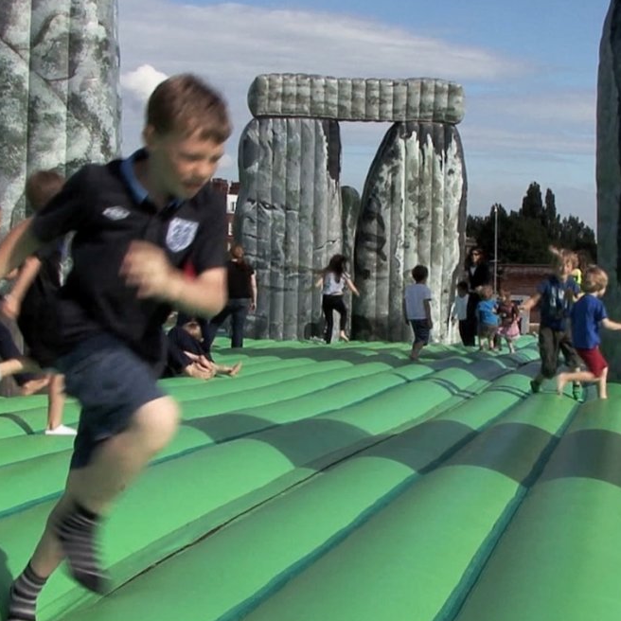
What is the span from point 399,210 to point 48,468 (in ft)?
30.1

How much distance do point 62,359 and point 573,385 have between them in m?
5.09

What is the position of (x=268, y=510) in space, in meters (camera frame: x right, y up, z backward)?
(-0.11, -0.53, -3.07)

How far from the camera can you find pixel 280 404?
5353mm

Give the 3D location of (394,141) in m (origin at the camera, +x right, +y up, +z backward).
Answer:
(0.89, 1.79, -12.23)

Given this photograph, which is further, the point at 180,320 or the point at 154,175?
the point at 180,320

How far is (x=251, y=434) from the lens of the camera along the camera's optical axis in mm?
4386

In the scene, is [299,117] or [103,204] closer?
[103,204]

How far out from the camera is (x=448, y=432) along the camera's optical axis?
4.64 meters

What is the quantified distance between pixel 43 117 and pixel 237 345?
4.25m

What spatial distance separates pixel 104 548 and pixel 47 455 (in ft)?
3.54

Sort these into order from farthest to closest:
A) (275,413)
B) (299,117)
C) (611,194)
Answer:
1. (299,117)
2. (611,194)
3. (275,413)

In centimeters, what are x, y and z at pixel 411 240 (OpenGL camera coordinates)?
(108, 74, -1233)

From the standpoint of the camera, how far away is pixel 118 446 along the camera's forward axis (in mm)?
2052

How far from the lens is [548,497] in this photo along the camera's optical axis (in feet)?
10.8

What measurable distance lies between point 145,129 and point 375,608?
1.01 m

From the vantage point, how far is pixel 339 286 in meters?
11.3

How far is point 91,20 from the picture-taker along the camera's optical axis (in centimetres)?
610

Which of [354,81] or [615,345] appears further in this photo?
[354,81]

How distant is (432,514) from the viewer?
2.97 meters

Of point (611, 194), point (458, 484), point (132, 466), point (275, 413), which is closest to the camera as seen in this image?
point (132, 466)

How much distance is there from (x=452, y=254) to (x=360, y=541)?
9.96 meters

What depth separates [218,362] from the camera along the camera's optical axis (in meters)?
8.20
